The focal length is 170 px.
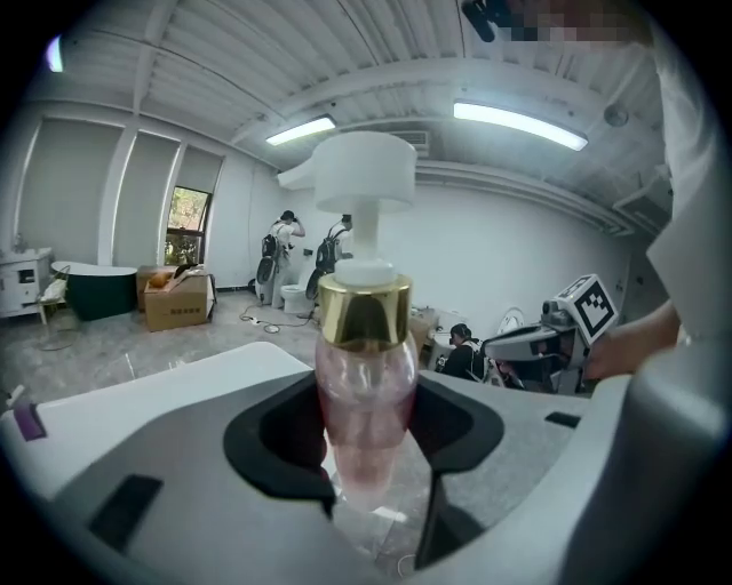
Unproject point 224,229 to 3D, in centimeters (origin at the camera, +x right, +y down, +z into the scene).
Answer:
(-285.5, -122.1, 282.0)

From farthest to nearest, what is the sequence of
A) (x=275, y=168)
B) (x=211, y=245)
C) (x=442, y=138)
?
(x=275, y=168) → (x=211, y=245) → (x=442, y=138)

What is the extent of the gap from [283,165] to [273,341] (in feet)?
12.213

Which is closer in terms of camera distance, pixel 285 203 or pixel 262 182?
pixel 262 182

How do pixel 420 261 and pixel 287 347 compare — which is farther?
pixel 420 261

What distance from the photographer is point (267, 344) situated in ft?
3.082

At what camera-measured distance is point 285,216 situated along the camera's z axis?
2.838m

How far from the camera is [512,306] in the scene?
207.9 centimetres

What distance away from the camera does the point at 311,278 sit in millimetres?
2483

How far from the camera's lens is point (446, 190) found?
237.1 centimetres

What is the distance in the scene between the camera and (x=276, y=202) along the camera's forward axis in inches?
143.45

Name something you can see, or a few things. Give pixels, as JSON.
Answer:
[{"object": "clear pink pump bottle", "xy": [367, 411]}]

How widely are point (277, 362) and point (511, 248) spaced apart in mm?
3048

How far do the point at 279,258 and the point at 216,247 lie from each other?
1481 millimetres

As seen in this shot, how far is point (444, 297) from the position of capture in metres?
2.485

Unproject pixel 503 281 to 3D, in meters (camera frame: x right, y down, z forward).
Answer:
(2.002, -0.111, 2.124)

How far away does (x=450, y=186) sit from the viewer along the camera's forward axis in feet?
7.687

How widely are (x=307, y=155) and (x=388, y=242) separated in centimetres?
249.7
